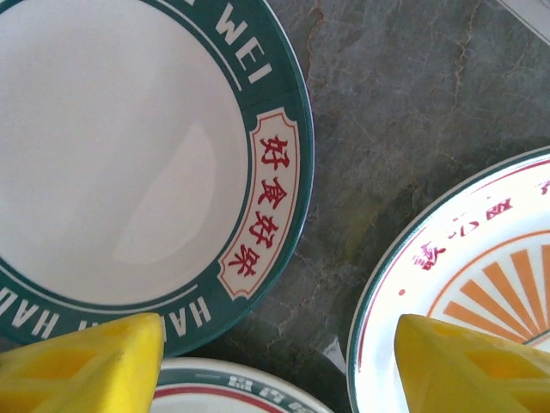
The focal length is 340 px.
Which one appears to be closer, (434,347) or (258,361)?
(434,347)

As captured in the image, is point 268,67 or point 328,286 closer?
point 268,67

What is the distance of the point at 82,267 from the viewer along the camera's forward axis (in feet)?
0.521

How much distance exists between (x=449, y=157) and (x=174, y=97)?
0.117 meters

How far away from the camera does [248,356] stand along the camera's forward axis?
0.532ft

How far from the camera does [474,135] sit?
0.444 ft

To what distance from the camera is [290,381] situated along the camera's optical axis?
0.536 ft

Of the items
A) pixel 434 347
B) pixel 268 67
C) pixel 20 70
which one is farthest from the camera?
pixel 20 70

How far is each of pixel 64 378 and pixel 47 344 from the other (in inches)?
0.59

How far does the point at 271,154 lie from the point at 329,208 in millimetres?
35

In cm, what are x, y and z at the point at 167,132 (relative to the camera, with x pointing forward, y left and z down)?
(14.4, 4.8, -3.0)

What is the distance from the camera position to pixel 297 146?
12.5 cm

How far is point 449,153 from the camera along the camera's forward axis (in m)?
0.138

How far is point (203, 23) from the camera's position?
0.418 ft

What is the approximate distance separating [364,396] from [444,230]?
8.0 centimetres

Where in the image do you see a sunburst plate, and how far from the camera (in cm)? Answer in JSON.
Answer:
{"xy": [481, 284], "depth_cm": 14.0}

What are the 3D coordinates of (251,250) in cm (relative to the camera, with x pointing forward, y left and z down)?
(14.0, 1.1, 2.0)

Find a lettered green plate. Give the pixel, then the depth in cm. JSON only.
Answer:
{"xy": [130, 155], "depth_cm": 14.7}

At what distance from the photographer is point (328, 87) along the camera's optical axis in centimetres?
13.6
